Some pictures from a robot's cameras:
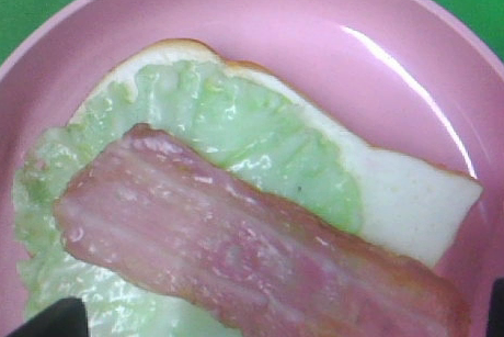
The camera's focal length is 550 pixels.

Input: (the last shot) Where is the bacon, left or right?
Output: right
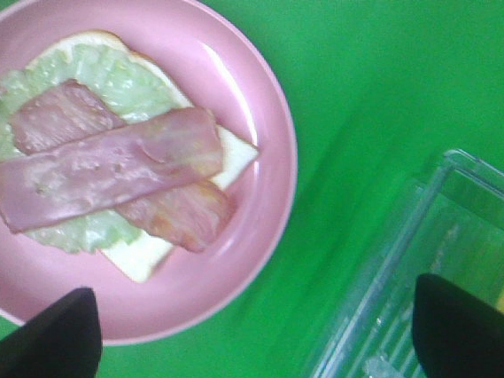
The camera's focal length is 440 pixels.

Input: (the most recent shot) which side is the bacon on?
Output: left
